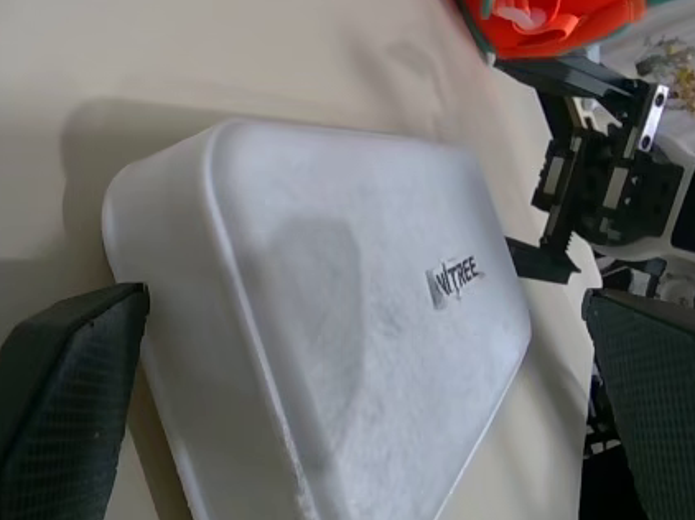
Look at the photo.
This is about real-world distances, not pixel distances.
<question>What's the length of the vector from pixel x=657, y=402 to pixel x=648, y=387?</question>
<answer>Roughly 3 mm</answer>
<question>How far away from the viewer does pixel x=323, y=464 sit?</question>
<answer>Roughly 91 mm</answer>
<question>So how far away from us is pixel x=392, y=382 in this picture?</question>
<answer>Roughly 118 mm</answer>
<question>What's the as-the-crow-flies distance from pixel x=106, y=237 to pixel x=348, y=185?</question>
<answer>Roughly 48 mm</answer>
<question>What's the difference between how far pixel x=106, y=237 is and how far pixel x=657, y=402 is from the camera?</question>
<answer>Roughly 20 mm</answer>
